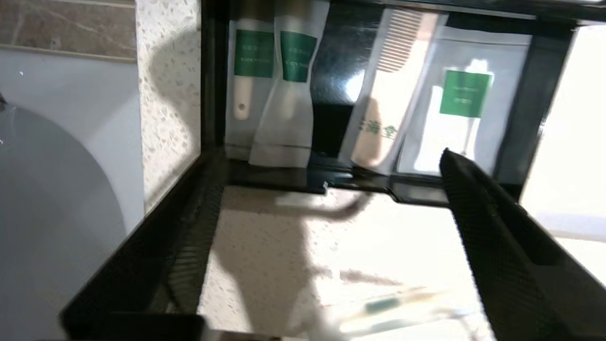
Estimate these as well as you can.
the comb seen at (388, 92) depth estimate (m): 0.22
far object the box seen at (541, 101) vs the speckled worktop seen at (266, 255): speckled worktop
camera-to-surface at (380, 320) distance (m): 0.29
the surface at (191, 73) compared to the surface at (11, 39), nearer: surface at (191, 73)
camera-to-surface at (457, 19) distance (m): 0.21
the surface at (578, 134) range from camera (m): 0.25
lens-to-surface at (80, 66) distance (m): 0.46
Euclidean the comb seen at (388, 92)–the box seen at (541, 101) (m): 0.09
